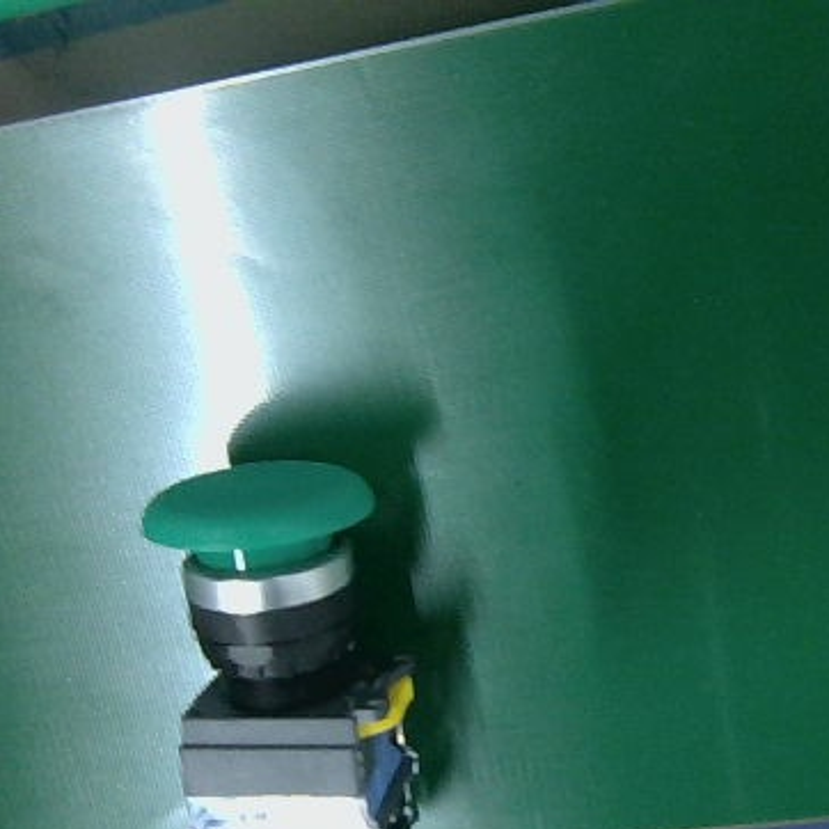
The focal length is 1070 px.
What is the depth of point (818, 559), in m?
0.19
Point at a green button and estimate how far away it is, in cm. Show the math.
Pixel: (259, 516)
Edges: (143, 527), (371, 507)
Span in the image = sqrt((371 - 143)**2 + (527 - 507)**2) = 229 px
True span ~ 3.7 cm
Distance = focal length * true span / span in the image = 1070 * 3.7 / 229 = 17.3 cm
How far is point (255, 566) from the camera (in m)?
0.17
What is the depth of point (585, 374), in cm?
18.5
